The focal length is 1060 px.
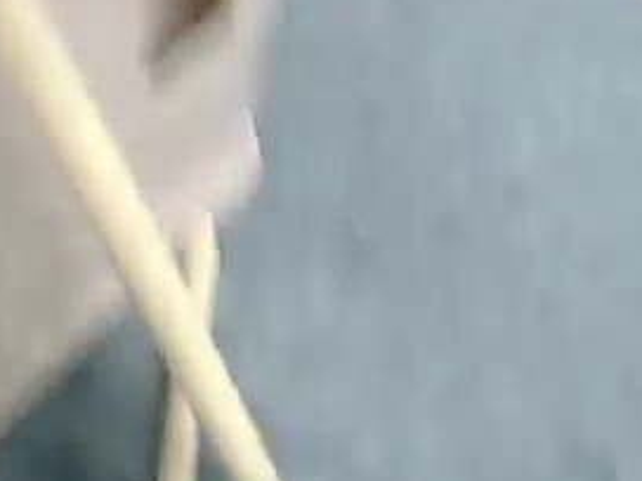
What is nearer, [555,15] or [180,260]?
[180,260]

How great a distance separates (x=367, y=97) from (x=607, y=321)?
7.5 cm

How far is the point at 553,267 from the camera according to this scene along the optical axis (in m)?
0.240

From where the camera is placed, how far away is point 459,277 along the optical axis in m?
0.232

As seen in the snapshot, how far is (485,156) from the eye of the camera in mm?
251

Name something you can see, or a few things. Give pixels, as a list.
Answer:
- chopstick (76, 135)

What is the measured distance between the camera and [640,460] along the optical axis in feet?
0.722

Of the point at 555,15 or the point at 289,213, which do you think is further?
the point at 555,15

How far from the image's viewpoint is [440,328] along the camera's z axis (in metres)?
0.225

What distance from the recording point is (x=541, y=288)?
0.236 meters

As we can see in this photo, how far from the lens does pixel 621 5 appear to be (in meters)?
0.285

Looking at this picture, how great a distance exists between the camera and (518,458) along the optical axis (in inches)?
8.41

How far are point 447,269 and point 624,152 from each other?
6.0cm

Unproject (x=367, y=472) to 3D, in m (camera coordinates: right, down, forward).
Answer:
(0.009, 0.045, 0.205)

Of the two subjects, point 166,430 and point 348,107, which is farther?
point 348,107

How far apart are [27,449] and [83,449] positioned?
0.010 meters

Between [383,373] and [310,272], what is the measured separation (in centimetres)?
2.7

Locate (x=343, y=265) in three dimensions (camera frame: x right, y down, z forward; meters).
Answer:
(0.005, 0.005, 0.227)
